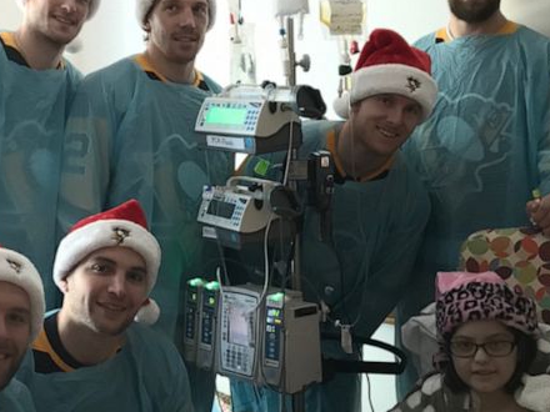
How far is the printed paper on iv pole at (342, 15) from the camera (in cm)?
252.7
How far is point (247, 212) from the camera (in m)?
2.082
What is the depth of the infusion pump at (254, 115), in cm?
205.9
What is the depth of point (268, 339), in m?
2.031
